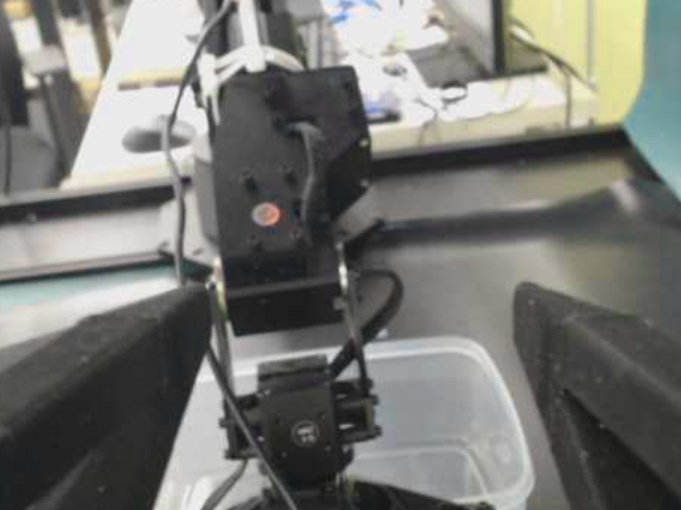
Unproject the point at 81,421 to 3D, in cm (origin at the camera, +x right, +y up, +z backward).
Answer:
(-2.8, -1.8, -10.3)

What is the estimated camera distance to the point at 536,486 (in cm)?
55.7

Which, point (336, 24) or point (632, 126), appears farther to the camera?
point (336, 24)

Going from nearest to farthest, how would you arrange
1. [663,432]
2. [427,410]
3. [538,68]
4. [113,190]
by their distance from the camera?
1. [663,432]
2. [427,410]
3. [113,190]
4. [538,68]

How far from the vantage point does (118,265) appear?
2.575 feet

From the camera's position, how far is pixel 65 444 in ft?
0.326

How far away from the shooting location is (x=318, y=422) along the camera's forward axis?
1.150 feet

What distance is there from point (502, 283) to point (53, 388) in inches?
25.70

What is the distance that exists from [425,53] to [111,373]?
133.5cm

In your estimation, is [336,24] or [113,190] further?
[336,24]

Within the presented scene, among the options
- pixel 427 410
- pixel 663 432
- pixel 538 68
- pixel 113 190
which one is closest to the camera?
pixel 663 432

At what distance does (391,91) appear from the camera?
4.198ft

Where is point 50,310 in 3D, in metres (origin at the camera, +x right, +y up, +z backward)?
(-0.223, -0.043, -0.746)

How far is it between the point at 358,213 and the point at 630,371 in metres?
0.728

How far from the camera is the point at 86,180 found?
1073 mm

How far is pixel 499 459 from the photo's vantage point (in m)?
0.545

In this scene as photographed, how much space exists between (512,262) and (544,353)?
24.76 inches

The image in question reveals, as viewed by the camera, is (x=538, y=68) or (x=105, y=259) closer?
(x=105, y=259)

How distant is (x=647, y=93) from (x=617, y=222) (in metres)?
0.169

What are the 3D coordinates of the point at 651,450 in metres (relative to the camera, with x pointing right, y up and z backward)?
(0.032, -0.020, -0.101)

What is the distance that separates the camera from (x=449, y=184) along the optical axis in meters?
0.886

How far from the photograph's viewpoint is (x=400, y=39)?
1457mm

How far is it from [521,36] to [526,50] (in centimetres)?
3.6
